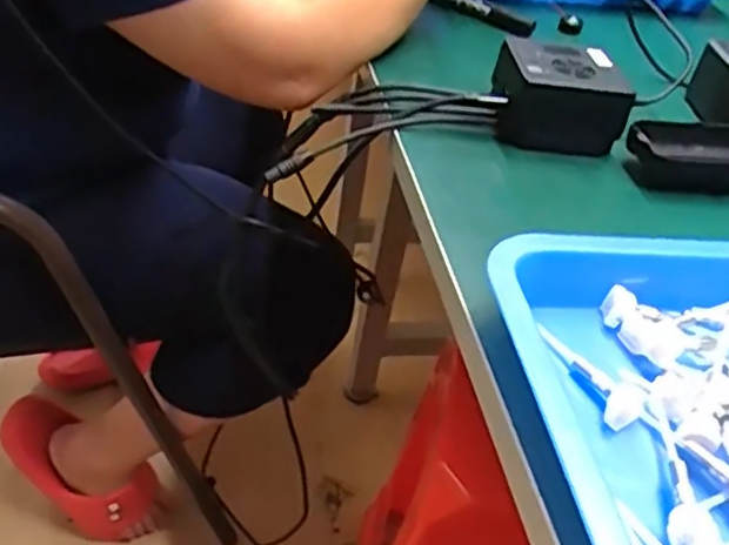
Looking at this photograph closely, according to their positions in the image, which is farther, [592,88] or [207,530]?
[207,530]

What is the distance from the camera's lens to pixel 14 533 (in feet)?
3.56

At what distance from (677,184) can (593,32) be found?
0.28 metres

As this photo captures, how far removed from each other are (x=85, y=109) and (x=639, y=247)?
53.8 cm

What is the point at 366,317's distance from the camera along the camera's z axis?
1228 millimetres

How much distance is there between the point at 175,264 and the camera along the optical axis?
759 millimetres

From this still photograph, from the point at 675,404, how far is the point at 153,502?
0.91 metres

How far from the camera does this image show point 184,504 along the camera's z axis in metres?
1.09

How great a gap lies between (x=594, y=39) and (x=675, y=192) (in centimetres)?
28.4

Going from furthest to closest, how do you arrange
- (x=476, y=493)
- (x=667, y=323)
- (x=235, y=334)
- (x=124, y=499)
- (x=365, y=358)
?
(x=365, y=358), (x=124, y=499), (x=235, y=334), (x=476, y=493), (x=667, y=323)

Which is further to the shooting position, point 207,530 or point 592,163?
point 207,530

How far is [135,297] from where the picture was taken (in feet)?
2.71

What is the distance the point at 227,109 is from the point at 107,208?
0.592 ft

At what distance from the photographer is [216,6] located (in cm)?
55.8

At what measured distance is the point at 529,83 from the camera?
490 millimetres

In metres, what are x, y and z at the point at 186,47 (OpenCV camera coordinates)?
(-0.144, -0.182, 0.624)

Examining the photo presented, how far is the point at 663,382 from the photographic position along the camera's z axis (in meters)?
0.33

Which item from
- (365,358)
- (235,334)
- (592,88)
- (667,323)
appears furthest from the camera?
(365,358)

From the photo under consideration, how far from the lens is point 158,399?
0.92 meters

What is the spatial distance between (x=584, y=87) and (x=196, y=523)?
841mm

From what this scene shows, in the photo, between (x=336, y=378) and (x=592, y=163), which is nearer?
(x=592, y=163)

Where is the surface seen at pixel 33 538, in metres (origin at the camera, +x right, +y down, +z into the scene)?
(-0.466, 0.375, 1.086)

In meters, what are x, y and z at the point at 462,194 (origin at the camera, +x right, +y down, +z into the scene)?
(0.060, -0.048, 0.472)
